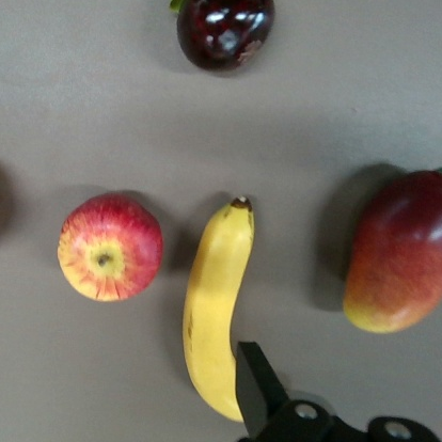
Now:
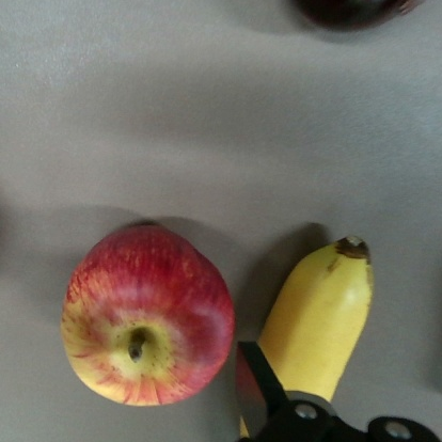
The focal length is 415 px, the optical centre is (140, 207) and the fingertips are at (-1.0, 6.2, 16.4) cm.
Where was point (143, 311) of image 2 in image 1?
[105, 235]
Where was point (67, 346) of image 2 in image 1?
[61, 260]
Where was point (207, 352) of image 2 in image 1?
[144, 260]
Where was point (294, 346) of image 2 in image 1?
[206, 265]
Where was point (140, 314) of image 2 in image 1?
[103, 237]
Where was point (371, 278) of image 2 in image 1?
[251, 221]
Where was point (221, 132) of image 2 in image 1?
[157, 135]
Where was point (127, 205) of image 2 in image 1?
[101, 183]
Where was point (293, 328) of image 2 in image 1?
[205, 255]
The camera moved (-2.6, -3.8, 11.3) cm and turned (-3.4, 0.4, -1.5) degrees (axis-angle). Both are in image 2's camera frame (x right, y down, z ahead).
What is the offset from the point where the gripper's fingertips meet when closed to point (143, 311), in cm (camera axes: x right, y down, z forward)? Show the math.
Same point in image 1: (105, 235)
Lens distortion: small
Without the rotation = (105, 235) rotated by (3.4, -0.4, 1.5) degrees = (102, 209)
Disparity in y = 209 - 311 = -102 px
Pixels from centre = 209 - 207 = 2 px
Depth = (focal length * move down - pixels from centre * move ahead) / disparity = (415 * (-3.8) - 2 * 11.3) / (-102) = (-1577 - 22.6) / (-102) = -1599.6 / (-102) = 15.7 cm
Right of the camera = (x - centre x) * depth / focal length = (143 - 140) * 15.7 / 415 = 0.1 cm
Down from the camera = (y - centre y) * depth / focal length = (311 - 207) * 15.7 / 415 = 3.9 cm
Offset = (right, down, depth) - fingertips = (0.1, 3.9, 15.7) - (-1.0, 6.2, 16.4) = (1.1, -2.3, -0.7) cm
Between the fingers? no
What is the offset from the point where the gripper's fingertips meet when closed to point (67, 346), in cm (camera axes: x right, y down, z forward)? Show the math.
Same point in image 1: (61, 260)
Lens distortion: small
Without the rotation = (61, 260) rotated by (3.4, -0.4, 1.5) degrees = (57, 233)
Disparity in y = 233 - 346 = -113 px
Pixels from centre = 233 - 207 = 26 px
Depth = (focal length * move down - pixels from centre * move ahead) / disparity = (415 * (-3.8) - 26 * 11.3) / (-113) = (-1577 - 293.8) / (-113) = -1870.8 / (-113) = 16.6 cm
Right of the camera = (x - centre x) * depth / focal length = (67 - 140) * 16.6 / 415 = -2.9 cm
Down from the camera = (y - centre y) * depth / focal length = (346 - 207) * 16.6 / 415 = 5.6 cm
Offset = (right, down, depth) - fingertips = (-2.9, 5.6, 16.6) - (-1.0, 6.2, 16.4) = (-1.9, -0.6, 0.2) cm
Between the fingers? yes
